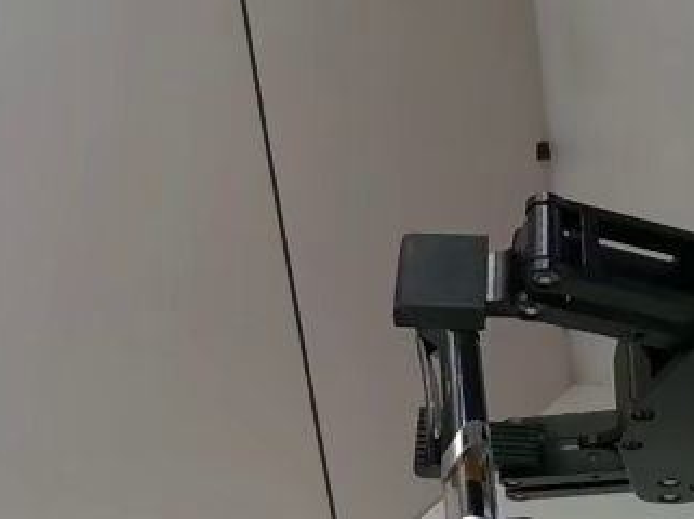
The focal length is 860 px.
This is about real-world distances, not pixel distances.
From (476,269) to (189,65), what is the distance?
36.0cm

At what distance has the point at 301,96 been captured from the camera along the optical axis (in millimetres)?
565

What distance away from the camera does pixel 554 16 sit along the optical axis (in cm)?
79.4

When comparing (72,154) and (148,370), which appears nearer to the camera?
(72,154)

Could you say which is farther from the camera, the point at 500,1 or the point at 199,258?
the point at 500,1

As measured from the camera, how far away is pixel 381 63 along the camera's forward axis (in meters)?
0.63

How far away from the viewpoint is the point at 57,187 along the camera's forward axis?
1.404 feet

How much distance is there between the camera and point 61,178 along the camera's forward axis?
1.411 ft

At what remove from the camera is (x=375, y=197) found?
62.8cm

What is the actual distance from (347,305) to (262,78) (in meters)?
0.17

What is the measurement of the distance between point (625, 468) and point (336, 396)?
0.39 metres

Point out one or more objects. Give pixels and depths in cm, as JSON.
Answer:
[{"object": "pen", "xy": [470, 504], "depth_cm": 16.2}]

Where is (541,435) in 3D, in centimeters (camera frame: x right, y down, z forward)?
(5.4, 4.9, 23.1)

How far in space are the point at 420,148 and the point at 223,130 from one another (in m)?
0.21

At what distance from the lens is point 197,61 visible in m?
0.50

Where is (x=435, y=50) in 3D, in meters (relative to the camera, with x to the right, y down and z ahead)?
(0.072, -0.168, 0.685)

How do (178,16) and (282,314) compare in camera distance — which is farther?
(282,314)

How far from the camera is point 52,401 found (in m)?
0.42
